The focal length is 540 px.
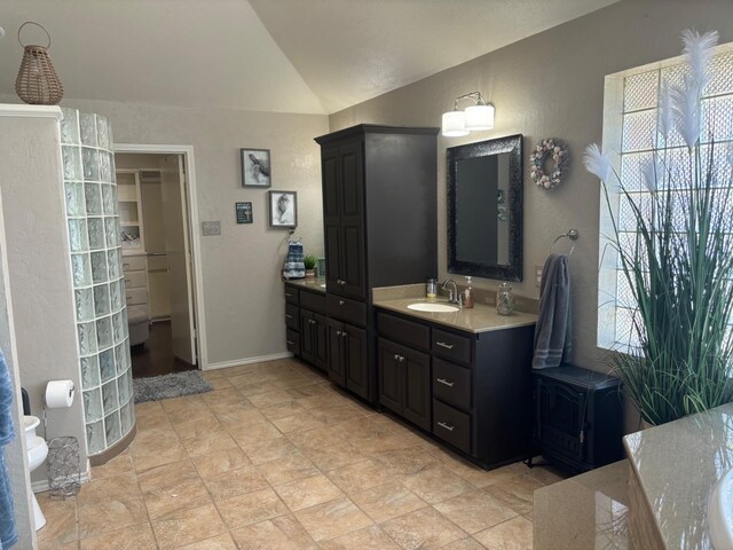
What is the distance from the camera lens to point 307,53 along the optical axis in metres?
4.60

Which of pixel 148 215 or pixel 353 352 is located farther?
pixel 148 215

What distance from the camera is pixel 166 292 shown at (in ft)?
25.6

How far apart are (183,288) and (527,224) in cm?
352

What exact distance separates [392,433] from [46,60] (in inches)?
121

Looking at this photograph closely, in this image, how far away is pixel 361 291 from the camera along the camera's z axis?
407cm

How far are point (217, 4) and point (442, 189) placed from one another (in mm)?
2225

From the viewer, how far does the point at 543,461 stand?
3.21 metres

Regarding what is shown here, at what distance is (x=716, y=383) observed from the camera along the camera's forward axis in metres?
1.93

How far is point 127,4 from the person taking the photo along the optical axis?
3.97 metres

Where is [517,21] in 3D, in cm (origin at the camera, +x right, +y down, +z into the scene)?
(87, -147, 316)

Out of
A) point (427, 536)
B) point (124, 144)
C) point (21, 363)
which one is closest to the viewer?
point (427, 536)

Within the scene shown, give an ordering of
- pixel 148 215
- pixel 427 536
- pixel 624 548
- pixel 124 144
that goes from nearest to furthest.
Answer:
pixel 624 548
pixel 427 536
pixel 124 144
pixel 148 215

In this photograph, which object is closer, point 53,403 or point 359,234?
point 53,403

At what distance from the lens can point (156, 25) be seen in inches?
165

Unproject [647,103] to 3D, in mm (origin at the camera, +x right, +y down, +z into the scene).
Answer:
(1434, -873, 2771)

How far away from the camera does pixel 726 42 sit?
229cm

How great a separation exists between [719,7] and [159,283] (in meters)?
7.14

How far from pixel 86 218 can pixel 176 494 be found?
170 centimetres

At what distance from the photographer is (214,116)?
5.14 metres

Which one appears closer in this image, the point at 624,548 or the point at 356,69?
the point at 624,548

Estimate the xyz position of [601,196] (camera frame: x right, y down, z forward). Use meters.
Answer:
(1.25, -0.42, 2.89)

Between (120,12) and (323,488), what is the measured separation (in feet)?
11.9
